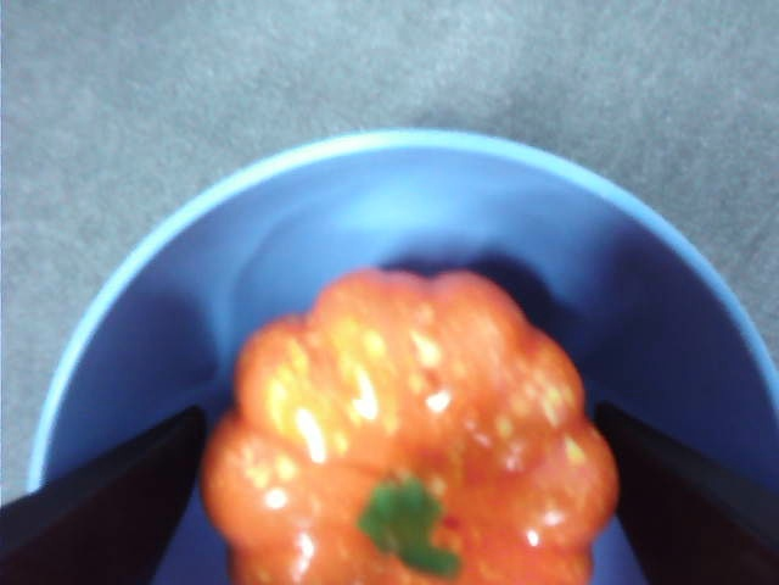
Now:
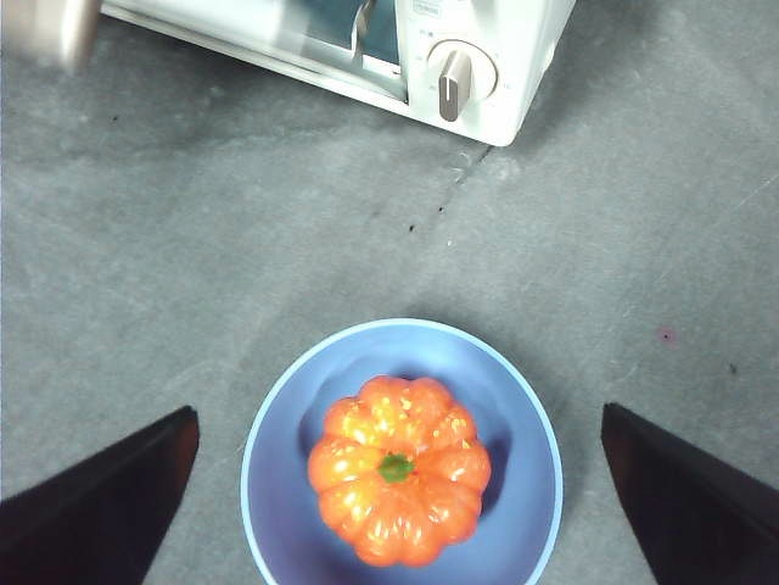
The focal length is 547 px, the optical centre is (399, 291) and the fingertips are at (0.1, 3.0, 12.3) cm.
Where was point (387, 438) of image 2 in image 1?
[382, 439]
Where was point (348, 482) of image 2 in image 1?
[289, 546]
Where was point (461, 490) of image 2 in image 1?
[560, 564]
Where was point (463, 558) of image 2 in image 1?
out of view
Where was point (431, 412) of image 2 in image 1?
[490, 373]
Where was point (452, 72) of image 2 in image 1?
out of view
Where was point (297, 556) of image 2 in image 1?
out of view
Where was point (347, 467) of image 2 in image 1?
[285, 510]
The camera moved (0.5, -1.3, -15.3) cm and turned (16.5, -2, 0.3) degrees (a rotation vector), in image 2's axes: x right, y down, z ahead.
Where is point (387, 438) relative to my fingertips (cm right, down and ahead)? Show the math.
In image 1: (382, 439)
Lens distortion: small
Corrected for the turn = (382, 439) rotated by (-16.5, 2, -0.3) degrees = (402, 628)
Shift in y = 628 - 438 = 190 px
Pixels from centre = 628 - 291 = 337 px
Depth = (focal length * move down - pixels from centre * move ahead) / shift = (547 * (-1.3) - 337 * (-15.3)) / 190 = (-711.1 - (-5156.1)) / 190 = 4445 / 190 = 23.4 cm
Right of the camera = (x - centre x) * depth / focal length = (387 - 399) * 23.4 / 547 = -0.5 cm
Down from the camera = (y - centre y) * depth / focal length = (438 - 291) * 23.4 / 547 = 6.3 cm
From the fingertips = (right, down, depth) - fingertips = (-0.5, 6.3, 23.4) - (0.1, 3.0, 12.3) = (-0.6, 3.3, 11.1) cm
Would the fingertips close on that exact spot? no
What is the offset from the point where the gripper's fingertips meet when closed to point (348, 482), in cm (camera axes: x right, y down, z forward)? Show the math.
In image 1: (289, 546)
Lens distortion: small
Corrected for the turn = (289, 546) rotated by (-16.5, 2, -0.3) degrees = (290, 773)
Shift in y = 773 - 482 = 291 px
Pixels from centre = 773 - 291 = 482 px
Depth = (focal length * move down - pixels from centre * move ahead) / shift = (547 * (-1.3) - 482 * (-15.3)) / 291 = (-711.1 - (-7374.6)) / 291 = 6663.5 / 291 = 22.9 cm
Right of the camera = (x - centre x) * depth / focal length = (348 - 399) * 22.9 / 547 = -2.1 cm
Down from the camera = (y - centre y) * depth / focal length = (482 - 291) * 22.9 / 547 = 8.0 cm
From the fingertips = (right, down, depth) - fingertips = (-2.1, 8.0, 22.9) - (0.1, 3.0, 12.3) = (-2.2, 5.0, 10.6) cm
Would the fingertips close on that exact spot? no
